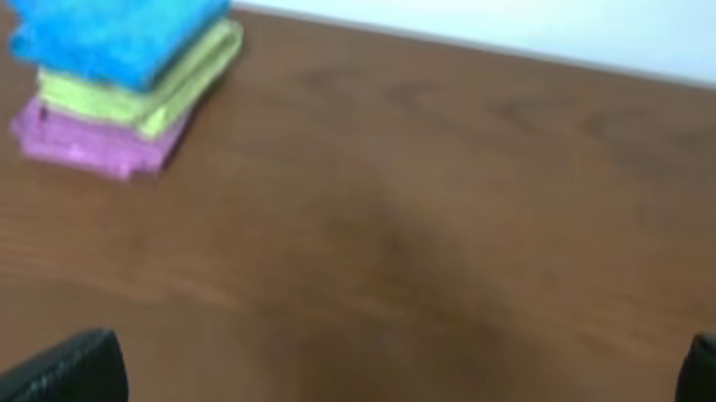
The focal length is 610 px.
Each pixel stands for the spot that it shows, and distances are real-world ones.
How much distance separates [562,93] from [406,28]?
19.0cm

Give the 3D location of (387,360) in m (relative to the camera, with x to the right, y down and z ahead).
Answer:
(0.022, 0.110, 0.433)

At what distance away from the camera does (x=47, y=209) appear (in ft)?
1.55

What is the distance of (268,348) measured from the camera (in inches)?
16.85

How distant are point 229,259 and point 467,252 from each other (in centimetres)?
18.8

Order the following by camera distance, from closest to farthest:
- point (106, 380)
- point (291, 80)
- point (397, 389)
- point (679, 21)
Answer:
1. point (106, 380)
2. point (397, 389)
3. point (291, 80)
4. point (679, 21)

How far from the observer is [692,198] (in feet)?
1.84

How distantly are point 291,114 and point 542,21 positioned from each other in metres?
0.31

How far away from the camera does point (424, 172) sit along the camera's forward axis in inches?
21.31

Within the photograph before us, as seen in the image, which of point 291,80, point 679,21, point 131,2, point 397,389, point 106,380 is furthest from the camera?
point 679,21

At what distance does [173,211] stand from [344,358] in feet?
0.58

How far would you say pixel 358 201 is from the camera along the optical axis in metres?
0.51

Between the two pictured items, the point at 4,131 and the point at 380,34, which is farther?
the point at 380,34

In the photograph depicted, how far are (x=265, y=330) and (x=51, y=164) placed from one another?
22.6 cm

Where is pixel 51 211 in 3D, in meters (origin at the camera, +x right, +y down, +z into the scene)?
(-0.231, 0.007, 0.473)

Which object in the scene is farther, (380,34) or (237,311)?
(380,34)

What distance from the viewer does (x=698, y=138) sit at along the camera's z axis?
61.6cm

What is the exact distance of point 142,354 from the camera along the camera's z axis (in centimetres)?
41.6

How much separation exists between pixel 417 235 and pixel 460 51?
0.26 m

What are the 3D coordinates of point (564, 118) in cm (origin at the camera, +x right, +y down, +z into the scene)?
(21.4, -8.6, 60.9)

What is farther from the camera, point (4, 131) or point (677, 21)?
point (677, 21)

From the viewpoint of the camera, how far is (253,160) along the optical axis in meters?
0.53

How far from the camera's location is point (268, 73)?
59.6 centimetres
